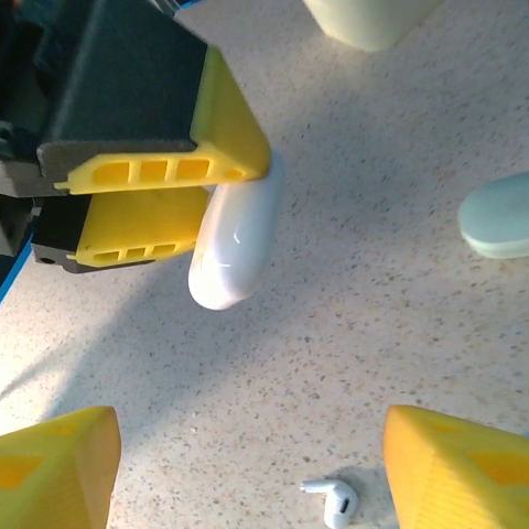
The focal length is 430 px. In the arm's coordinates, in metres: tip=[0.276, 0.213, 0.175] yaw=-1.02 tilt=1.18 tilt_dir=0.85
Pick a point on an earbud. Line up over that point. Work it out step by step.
Earbud: pixel (342, 498)
Spot straight below the gripper: (451, 506)
Error right in the image ~ -0.048 m
Error up in the image ~ 0.006 m
Image right, in the arm's axes = (cos(yaw), sin(yaw)) = (cos(-1.02), sin(-1.02)) = (0.523, -0.852)
Image up, in the arm's axes = (-sin(yaw), cos(yaw)) = (0.852, 0.523)
Move = error right * image right + error up * image up = -0.048 * (0.523, -0.852) + 0.006 * (0.852, 0.523) = (-0.020, 0.044) m
Goal = tip + move = (0.276, 0.213) + (-0.020, 0.044) = (0.256, 0.257) m
Distance to move = sqrt((-0.020)**2 + 0.044**2) = 0.048 m
Lined up already (within 0.02 m)? 0.048 >= 0.02, so no
